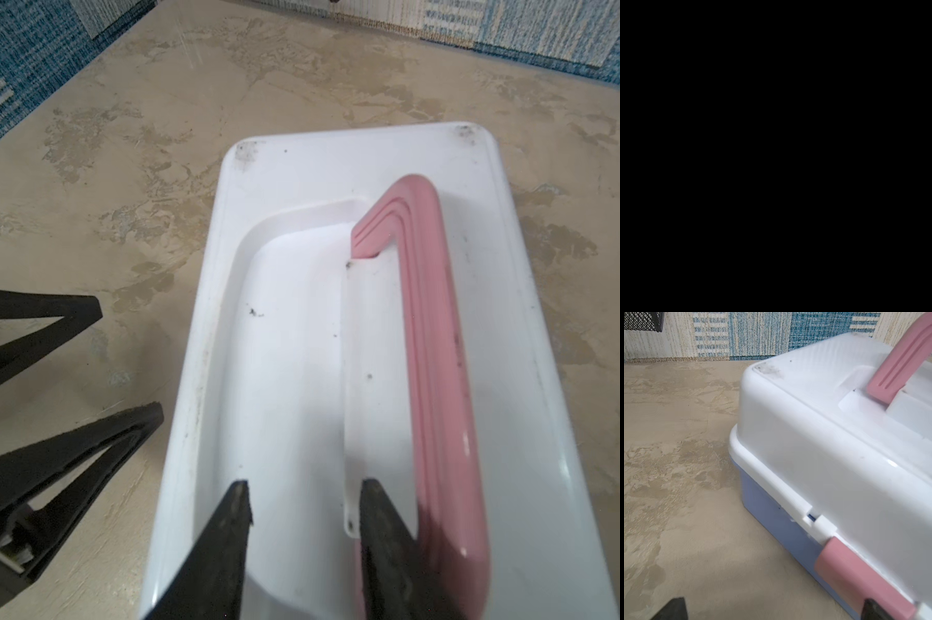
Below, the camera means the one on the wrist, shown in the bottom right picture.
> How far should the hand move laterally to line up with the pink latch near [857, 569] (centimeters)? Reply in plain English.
In the left-right direction, the pink latch near [857, 569] is displaced from the claw by 4.5cm to the right.
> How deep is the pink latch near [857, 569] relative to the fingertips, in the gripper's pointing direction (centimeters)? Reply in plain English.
Measured along the approach axis, the fingertips are short of the pink latch near [857, 569] by 1.8cm.
